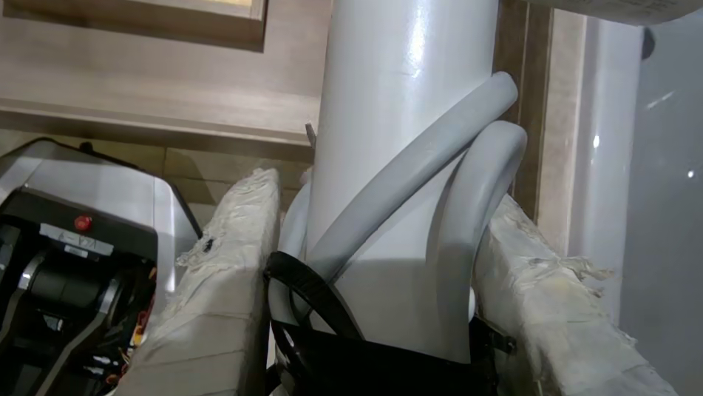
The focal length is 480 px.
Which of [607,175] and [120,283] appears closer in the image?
[607,175]

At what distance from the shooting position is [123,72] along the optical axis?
82.3 centimetres

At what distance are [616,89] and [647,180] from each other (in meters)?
0.13

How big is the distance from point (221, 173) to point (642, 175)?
80.0 centimetres

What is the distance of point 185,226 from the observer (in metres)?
0.85

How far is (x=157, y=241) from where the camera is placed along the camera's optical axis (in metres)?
0.83

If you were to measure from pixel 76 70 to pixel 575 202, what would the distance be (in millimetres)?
823

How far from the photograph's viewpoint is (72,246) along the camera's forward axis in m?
0.81

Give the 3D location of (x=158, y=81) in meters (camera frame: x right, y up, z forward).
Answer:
(-0.345, 0.207, 0.835)

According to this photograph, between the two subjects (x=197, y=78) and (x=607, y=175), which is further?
(x=197, y=78)

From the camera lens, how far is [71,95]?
2.638 feet

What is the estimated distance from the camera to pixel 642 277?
0.64 metres

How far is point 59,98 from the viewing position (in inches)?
30.63

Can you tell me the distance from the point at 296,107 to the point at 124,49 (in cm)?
31.7

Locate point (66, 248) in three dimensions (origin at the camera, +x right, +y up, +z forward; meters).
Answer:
(-0.505, -0.089, 0.809)

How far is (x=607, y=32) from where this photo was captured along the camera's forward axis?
24.71 inches

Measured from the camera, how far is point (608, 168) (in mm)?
627

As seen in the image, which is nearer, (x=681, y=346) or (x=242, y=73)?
(x=681, y=346)

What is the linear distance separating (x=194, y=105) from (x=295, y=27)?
238 millimetres

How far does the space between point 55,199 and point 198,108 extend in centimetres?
29.6

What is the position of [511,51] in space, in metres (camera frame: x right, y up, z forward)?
(0.237, 0.218, 0.724)
